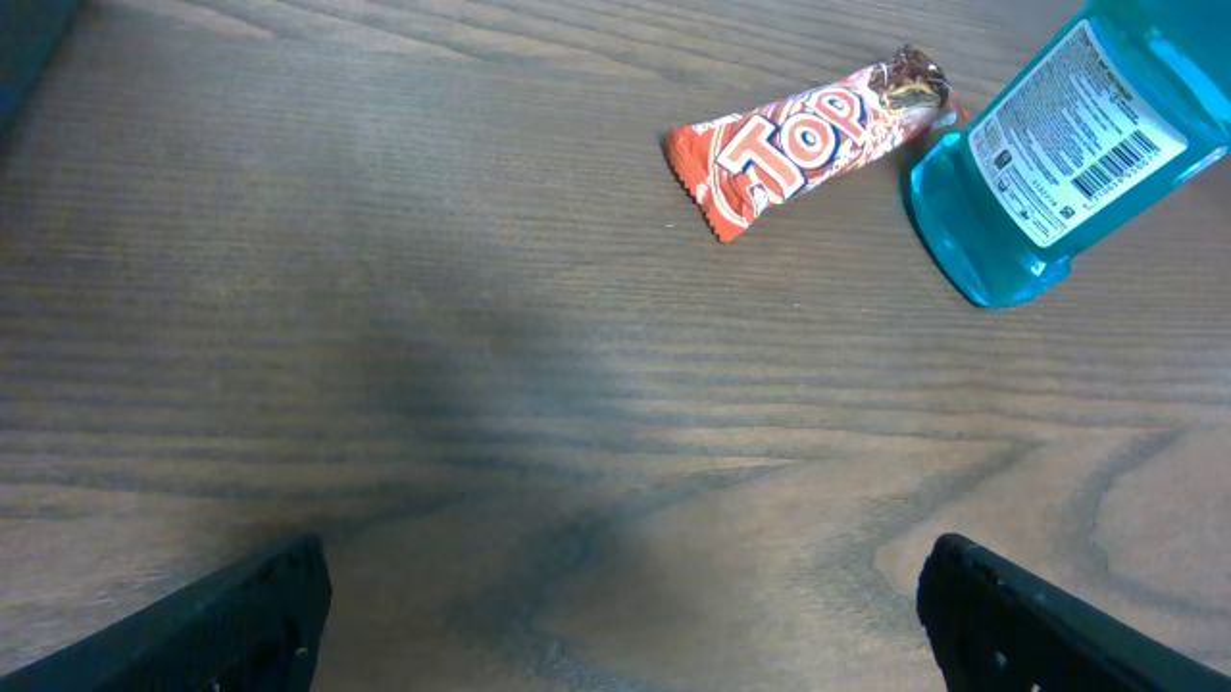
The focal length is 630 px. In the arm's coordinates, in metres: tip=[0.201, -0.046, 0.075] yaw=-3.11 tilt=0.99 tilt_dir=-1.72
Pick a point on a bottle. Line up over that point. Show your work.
Bottle: at (1105, 125)
Spot straight below the gripper: (531, 622)
Gap right in the picture ≈ 0.169 m
Gap up in the picture ≈ 0.150 m
Picture right, in the arm's axes = (cos(yaw), sin(yaw)) = (cos(-3.11), sin(-3.11)) = (-1.000, -0.032)
Picture up, in the arm's axes = (-sin(yaw), cos(yaw)) = (0.032, -1.000)
Move = gap right × picture right + gap up × picture up = 0.169 × (-1.000, -0.032) + 0.150 × (0.032, -1.000) = (-0.164, -0.155) m
Goal = tip + move = (0.201, -0.046) + (-0.164, -0.155) = (0.037, -0.201) m
Distance to move = √((-0.164)² + (-0.155)²) = 0.226 m
Lined up before the move (within 0.02 m)? 0.226 ≥ 0.02, so no
